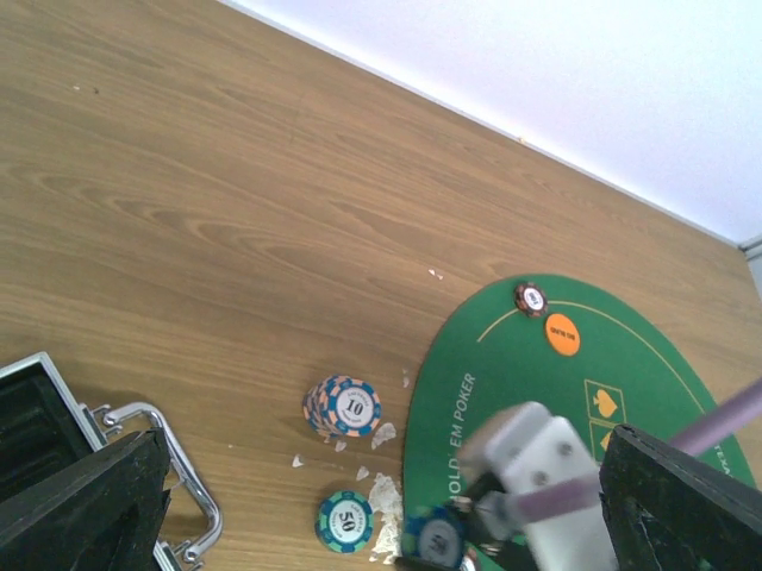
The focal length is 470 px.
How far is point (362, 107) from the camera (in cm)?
53.8
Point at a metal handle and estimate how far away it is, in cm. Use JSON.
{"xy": [194, 547], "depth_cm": 27.5}
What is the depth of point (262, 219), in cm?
41.8
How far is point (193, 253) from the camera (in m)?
0.38
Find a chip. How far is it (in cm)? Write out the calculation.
Position in the image: (345, 514)
Edges: (316, 521), (372, 521)
Size in pixels = 372 - 316 = 56 px
Physical size ≈ 4.1 cm
Distance from the camera = focal length · physical size / size in pixels = 470 · 4.1 / 56 = 34.4 cm
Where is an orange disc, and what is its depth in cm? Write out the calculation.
Position in the image: (562, 333)
Edges: (552, 314), (572, 354)
Size in pixels = √((572 - 552)² + (354 - 314)²) = 45 px
Physical size ≈ 4.9 cm
Distance from the camera = focal length · physical size / size in pixels = 470 · 4.9 / 45 = 51.2 cm
